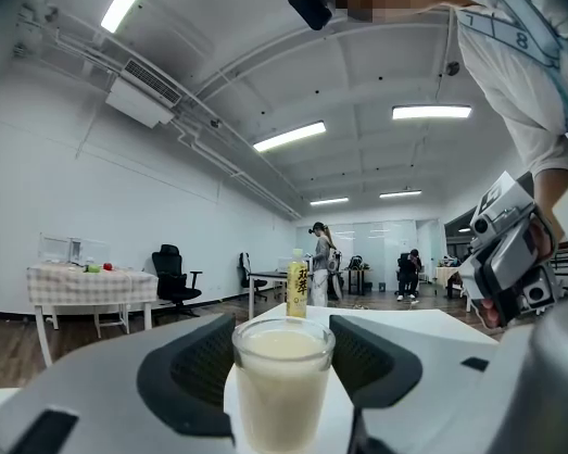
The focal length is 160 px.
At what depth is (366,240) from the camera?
5.286 metres

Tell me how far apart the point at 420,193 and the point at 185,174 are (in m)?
6.871

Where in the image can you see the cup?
(284, 393)

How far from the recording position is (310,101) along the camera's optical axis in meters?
2.539

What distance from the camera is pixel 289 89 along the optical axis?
2.308 meters

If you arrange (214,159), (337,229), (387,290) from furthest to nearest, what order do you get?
(337,229) > (387,290) > (214,159)

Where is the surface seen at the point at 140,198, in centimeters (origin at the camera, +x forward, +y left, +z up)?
(199.5, 214.0, 47.2)

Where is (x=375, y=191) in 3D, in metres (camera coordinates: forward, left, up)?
(5.465, -3.279, 1.314)

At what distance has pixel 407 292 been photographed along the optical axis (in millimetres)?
3545

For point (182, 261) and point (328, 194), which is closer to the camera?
point (182, 261)

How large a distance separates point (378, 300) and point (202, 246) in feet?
13.928

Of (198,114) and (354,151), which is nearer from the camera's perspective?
(198,114)

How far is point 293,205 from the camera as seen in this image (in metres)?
6.376

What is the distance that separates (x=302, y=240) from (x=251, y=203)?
8.630 feet

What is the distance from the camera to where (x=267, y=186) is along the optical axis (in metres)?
4.894

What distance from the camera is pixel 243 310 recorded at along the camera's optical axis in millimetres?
2852

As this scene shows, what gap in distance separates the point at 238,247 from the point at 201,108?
302.4 centimetres

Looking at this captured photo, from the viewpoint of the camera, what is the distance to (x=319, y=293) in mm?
2154
